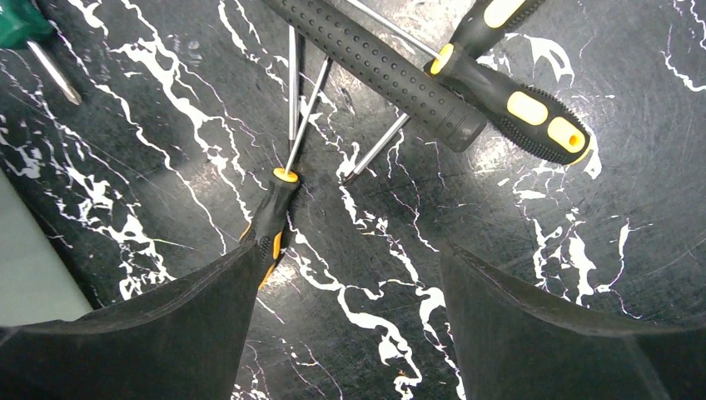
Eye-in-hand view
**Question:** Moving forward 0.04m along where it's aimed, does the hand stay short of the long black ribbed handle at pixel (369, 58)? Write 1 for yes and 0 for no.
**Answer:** 1

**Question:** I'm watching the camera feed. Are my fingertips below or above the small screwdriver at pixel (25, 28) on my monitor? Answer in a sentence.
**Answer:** The fingertips appear below the small screwdriver at pixel (25, 28) in the image.

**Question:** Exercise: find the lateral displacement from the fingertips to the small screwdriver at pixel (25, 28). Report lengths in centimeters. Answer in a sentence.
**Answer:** Laterally, the small screwdriver at pixel (25, 28) lies away from the gripper tips by 17.9cm left.

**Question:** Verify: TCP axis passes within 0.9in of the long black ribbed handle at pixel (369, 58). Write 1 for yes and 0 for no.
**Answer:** 0

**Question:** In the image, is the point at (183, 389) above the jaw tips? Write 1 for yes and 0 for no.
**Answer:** 0.

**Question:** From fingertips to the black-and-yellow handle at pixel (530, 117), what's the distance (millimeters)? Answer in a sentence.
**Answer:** Right now, the black-and-yellow handle at pixel (530, 117) is 99mm from the gripper tips.

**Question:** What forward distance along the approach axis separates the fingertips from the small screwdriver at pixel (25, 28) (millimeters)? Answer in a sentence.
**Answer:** Along the tool axis, the small screwdriver at pixel (25, 28) sits beyond the tool tip by 123mm.

